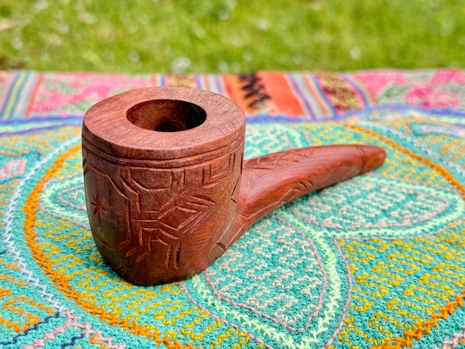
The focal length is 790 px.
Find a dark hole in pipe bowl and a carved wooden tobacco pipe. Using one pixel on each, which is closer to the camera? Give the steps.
Dark hole in pipe bowl: pixel (166, 115), depth ≈ 22.4 cm
Carved wooden tobacco pipe: pixel (188, 180), depth ≈ 19.8 cm
Compare the depths: 19.8 < 22.4
Closer to the camera: carved wooden tobacco pipe
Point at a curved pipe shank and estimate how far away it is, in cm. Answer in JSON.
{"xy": [294, 179], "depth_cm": 25.1}
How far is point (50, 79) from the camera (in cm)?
37.2
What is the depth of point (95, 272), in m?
0.224
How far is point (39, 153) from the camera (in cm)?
27.0
